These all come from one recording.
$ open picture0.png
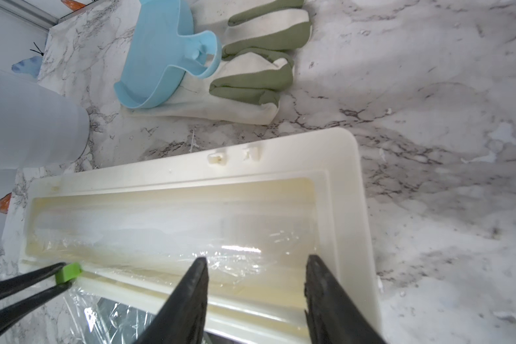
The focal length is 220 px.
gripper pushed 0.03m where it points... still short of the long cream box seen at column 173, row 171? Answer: yep
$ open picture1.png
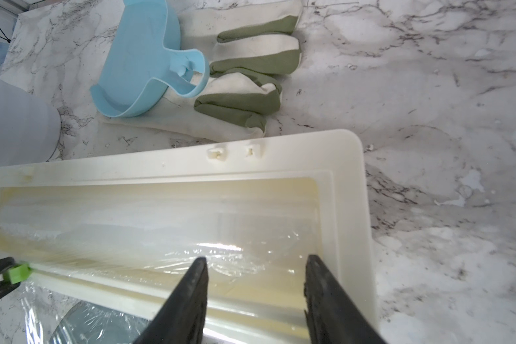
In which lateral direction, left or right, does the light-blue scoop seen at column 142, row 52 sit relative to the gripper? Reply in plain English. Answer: Left, that's it.
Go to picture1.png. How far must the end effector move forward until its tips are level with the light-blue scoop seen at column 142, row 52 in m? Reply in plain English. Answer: 0.220m in the pointing direction.
